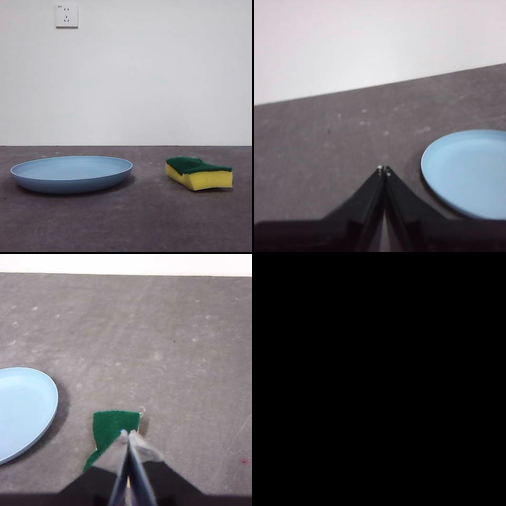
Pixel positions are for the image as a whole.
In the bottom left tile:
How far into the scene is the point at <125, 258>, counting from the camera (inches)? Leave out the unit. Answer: 30.6
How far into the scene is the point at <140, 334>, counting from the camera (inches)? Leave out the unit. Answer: 23.2
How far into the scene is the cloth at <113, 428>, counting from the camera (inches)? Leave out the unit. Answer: 15.0
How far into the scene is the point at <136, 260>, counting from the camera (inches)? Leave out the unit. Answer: 30.5
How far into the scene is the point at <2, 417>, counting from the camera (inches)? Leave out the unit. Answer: 18.0
